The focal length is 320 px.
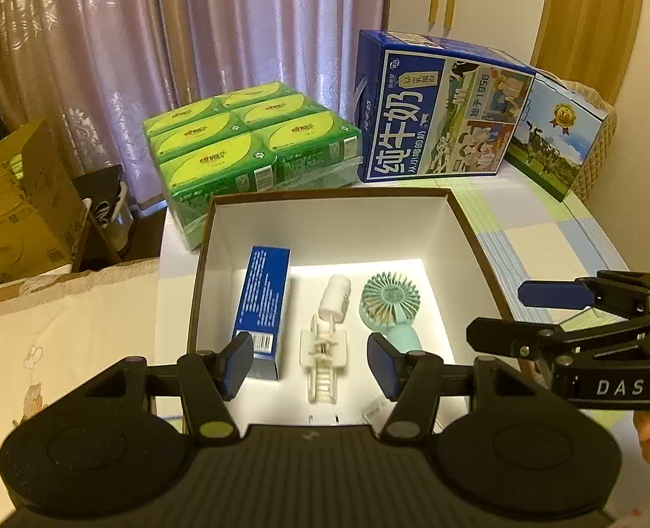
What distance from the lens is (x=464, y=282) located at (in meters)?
0.295

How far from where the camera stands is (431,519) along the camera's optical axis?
0.120ft

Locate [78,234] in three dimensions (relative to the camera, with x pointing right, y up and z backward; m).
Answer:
(-0.802, 0.095, -0.809)

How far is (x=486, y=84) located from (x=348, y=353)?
41.7 cm

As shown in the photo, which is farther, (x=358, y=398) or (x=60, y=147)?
(x=60, y=147)

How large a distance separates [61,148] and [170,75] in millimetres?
644

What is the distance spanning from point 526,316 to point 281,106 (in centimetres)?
46.5

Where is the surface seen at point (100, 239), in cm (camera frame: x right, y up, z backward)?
(-88.8, 9.5, -103.4)

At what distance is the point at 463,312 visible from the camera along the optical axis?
0.298 m

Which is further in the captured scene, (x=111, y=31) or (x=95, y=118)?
(x=95, y=118)

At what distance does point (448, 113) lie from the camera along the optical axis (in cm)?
40.6

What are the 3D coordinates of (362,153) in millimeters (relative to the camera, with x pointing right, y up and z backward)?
(55, 157, -436)

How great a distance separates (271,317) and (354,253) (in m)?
0.145

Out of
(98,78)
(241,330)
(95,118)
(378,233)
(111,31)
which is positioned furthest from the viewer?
(95,118)

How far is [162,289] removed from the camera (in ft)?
1.150

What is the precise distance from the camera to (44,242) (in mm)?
642

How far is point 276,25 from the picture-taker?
983mm

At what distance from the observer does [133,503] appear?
0.034 m

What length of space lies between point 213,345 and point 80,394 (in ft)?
0.632

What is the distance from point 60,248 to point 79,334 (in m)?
0.313

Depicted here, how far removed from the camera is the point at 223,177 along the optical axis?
0.336m

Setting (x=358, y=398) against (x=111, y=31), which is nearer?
(x=358, y=398)

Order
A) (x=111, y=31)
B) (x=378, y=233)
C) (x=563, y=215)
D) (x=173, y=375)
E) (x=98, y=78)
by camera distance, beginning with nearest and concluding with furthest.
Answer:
(x=173, y=375)
(x=378, y=233)
(x=563, y=215)
(x=111, y=31)
(x=98, y=78)
